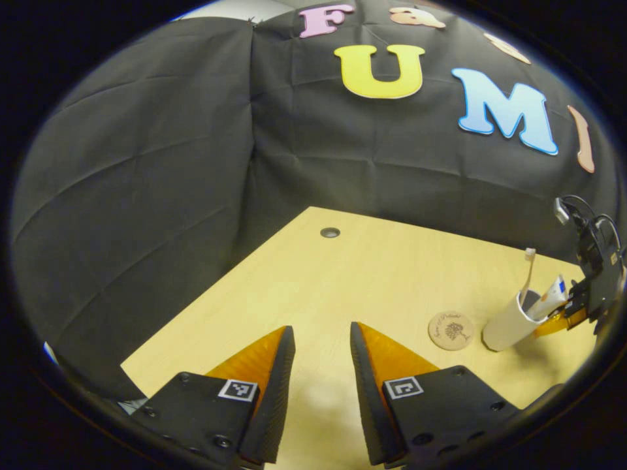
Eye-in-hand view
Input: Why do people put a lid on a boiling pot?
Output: To keep heat in
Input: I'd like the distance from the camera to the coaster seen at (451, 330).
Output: Approximately 0.311m.
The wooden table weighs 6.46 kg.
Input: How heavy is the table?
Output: The table weighs 6.46 kg.
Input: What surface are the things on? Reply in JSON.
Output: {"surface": "light wooden table"}
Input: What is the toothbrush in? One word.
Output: Cup
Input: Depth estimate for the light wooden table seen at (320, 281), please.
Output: Approximately 0.482m.
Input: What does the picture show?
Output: A gripper's two jaws reach over a light wooden table with a round coaster and a cup holding a toothbrush and a tube, in front of black fabric with colorful letters.
